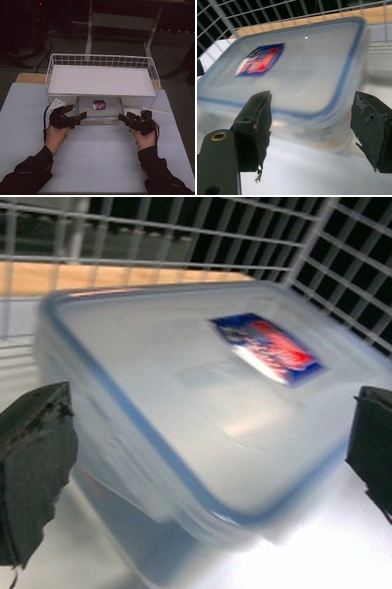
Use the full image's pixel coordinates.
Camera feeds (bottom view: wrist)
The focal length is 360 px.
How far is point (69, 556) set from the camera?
0.14 m

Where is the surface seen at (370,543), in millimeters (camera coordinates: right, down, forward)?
(108, 94, 224)

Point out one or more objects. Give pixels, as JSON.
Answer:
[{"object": "red-and-blue label", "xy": [267, 348]}, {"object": "plastic box", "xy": [201, 393]}]

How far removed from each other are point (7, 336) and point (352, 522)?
0.25m

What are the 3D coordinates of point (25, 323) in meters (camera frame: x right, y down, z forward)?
(-0.122, -0.050, 0.246)

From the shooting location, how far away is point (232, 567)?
0.585 ft

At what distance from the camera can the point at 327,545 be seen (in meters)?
0.21

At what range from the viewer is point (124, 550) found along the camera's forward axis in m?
0.15

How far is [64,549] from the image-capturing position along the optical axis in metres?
0.14

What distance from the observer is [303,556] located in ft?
0.65

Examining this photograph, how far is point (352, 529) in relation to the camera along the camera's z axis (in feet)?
0.75

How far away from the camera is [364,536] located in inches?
8.98
